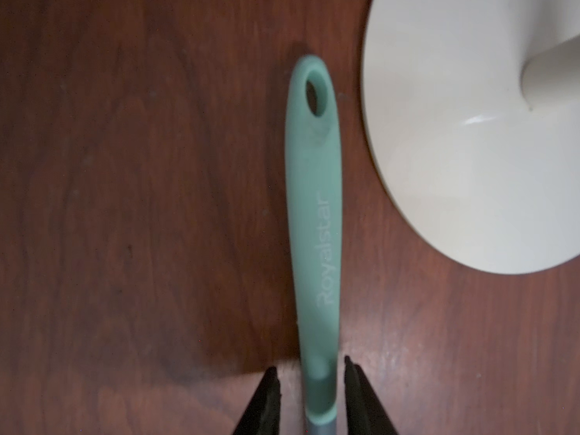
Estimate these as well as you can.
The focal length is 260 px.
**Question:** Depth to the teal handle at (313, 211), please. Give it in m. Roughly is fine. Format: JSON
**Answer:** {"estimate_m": 0.08}

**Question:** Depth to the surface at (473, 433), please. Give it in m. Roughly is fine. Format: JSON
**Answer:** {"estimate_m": 0.12}

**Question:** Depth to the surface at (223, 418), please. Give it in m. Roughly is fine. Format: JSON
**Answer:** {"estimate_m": 0.11}

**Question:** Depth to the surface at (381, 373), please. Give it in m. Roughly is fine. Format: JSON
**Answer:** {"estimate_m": 0.11}

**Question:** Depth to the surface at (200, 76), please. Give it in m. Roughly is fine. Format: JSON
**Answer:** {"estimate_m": 0.09}

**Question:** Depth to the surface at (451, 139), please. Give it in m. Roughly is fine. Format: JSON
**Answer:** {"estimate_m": 0.09}

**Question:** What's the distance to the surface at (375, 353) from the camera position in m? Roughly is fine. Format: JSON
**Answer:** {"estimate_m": 0.11}

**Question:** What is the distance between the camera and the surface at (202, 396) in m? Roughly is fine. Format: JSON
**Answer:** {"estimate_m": 0.11}

